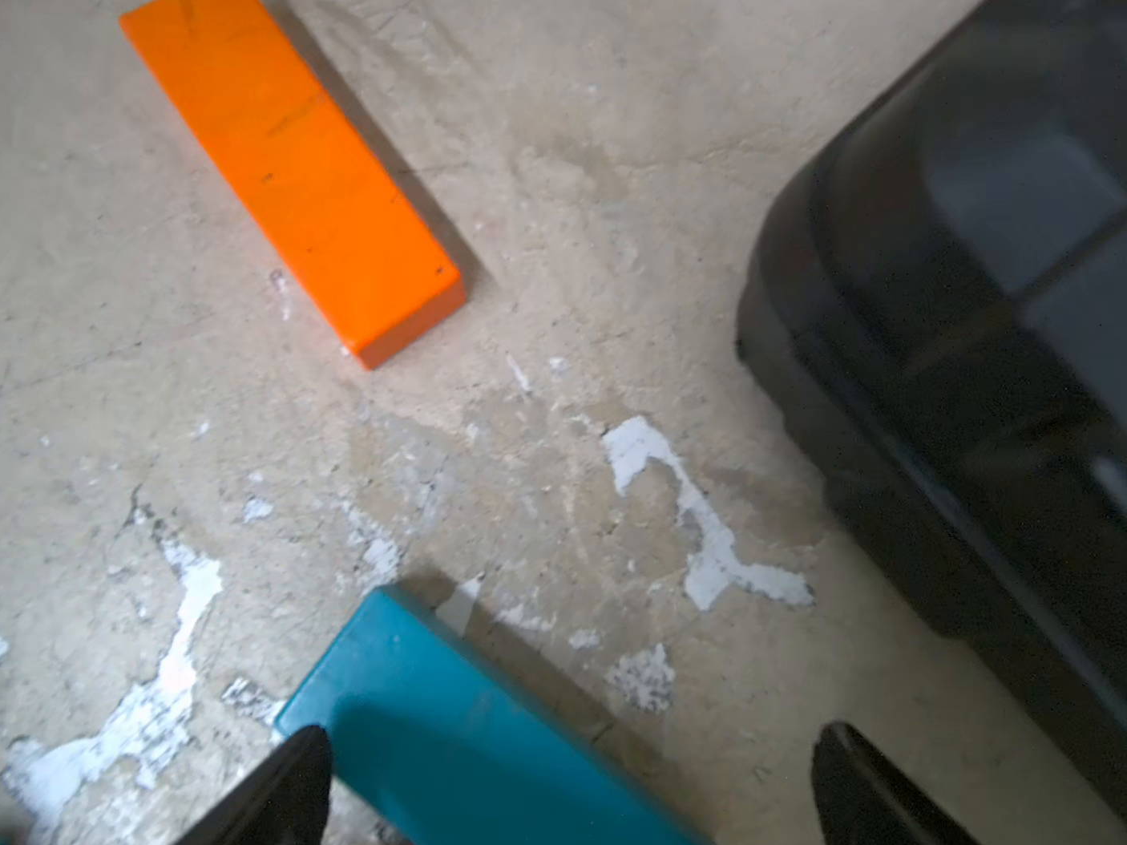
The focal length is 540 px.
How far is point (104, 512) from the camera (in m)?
0.12
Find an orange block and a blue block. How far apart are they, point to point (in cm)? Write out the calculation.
Orange block: pixel (327, 203), depth ≈ 11.7 cm
Blue block: pixel (460, 758), depth ≈ 10.1 cm
Offset across the image ≈ 10.8 cm
Depth offset = 11.7 - 10.1 = 1.6 cm
Straight-line distance = sqrt(offset across the image^2 + depth offset^2) = sqrt(10.8^2 + 1.6^2) = 10.9 cm
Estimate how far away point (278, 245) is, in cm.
11.5
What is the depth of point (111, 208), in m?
0.13
